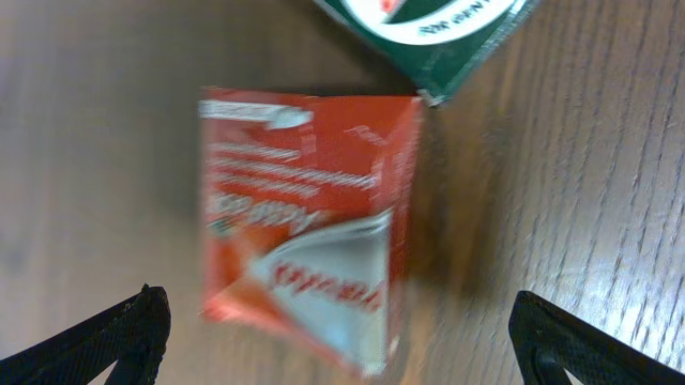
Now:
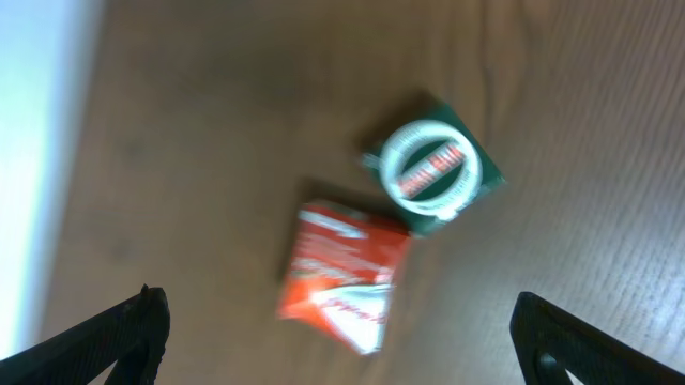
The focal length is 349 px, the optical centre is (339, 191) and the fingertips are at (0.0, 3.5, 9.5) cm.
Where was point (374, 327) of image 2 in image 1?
[372, 317]
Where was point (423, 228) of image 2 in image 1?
[443, 75]
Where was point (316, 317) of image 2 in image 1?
[267, 311]
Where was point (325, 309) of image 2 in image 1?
[276, 293]
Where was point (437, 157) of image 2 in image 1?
out of view
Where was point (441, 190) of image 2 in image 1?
out of view
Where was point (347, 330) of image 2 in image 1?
[324, 331]
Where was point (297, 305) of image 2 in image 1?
[226, 293]
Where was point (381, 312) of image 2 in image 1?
[382, 279]
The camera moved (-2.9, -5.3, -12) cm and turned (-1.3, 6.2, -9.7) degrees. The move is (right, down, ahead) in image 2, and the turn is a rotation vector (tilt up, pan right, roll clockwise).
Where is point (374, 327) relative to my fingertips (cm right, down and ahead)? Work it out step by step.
In image 1: (372, 317)
Lens distortion: small
Corrected for the turn = (372, 317) rotated by (1.3, -6.2, 9.7) degrees = (313, 309)
Parallax in x = 313 − 374 = -61 px
Pixels from centre = 313 − 339 = -26 px
Depth = (focal length × move right − pixels from centre × move ahead) ÷ parallax = (349 × (-2.9) − (-26) × (-12)) ÷ (-61) = (-1012.1 − 312) ÷ (-61) = -1324.1 ÷ (-61) = 21.7 cm
Right of the camera = (x − centre x) × depth ÷ focal length = (374 − 339) × 21.7 ÷ 349 = 2.2 cm
Down from the camera = (y − centre y) × depth ÷ focal length = (327 − 191) × 21.7 ÷ 349 = 8.5 cm
From the fingertips = (right, down, depth) − fingertips = (2.2, 8.5, 21.7) − (0.0, 3.5, 9.5) = (2.2, 5.0, 12.2) cm
Is that point where the fingertips would close? no
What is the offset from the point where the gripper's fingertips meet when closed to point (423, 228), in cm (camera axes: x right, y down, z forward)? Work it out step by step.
In image 1: (443, 75)
Lens distortion: small
Corrected for the turn = (443, 75) rotated by (1.3, -6.2, 9.7) degrees = (422, 85)
Parallax in y = 85 − 228 = -143 px
Pixels from centre = 85 − 191 = -106 px
Depth = (focal length × move down − pixels from centre × move ahead) ÷ parallax = (349 × (-5.3) − (-106) × (-12)) ÷ (-143) = (-1849.7 − 1272) ÷ (-143) = -3121.7 ÷ (-143) = 21.8 cm
Right of the camera = (x − centre x) × depth ÷ focal length = (423 − 339) × 21.8 ÷ 349 = 5.2 cm
Down from the camera = (y − centre y) × depth ÷ focal length = (228 − 191) × 21.8 ÷ 349 = 2.3 cm
From the fingertips = (right, down, depth) − fingertips = (5.2, 2.3, 21.8) − (0.0, 3.5, 9.5) = (5.2, -1.2, 12.3) cm
Is that point where the fingertips would close? no
